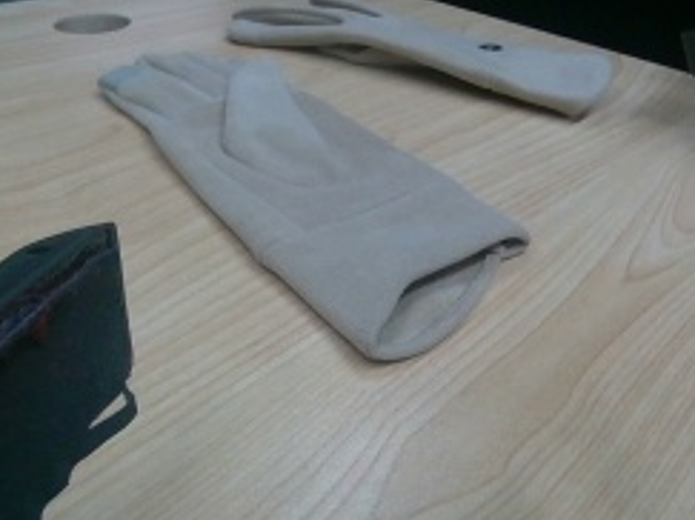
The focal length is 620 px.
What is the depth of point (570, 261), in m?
0.23
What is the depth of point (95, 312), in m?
0.08
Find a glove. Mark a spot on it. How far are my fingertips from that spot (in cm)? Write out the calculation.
Where the fingertips would meet: at (424, 270), depth ≈ 11.4 cm
Glove: at (550, 78), depth ≈ 35.2 cm
Forward = object depth − fingertip depth = 35.2 − 11.4 = 23.8 cm
Right of the fingertips ≈ 9.2 cm
Down from the fingertips ≈ -9.3 cm
Distance = √(forward² + right² + down²) = √(23.8² + 9.2² + (-9.3)²) = 27.2 cm
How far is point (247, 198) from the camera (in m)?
0.25
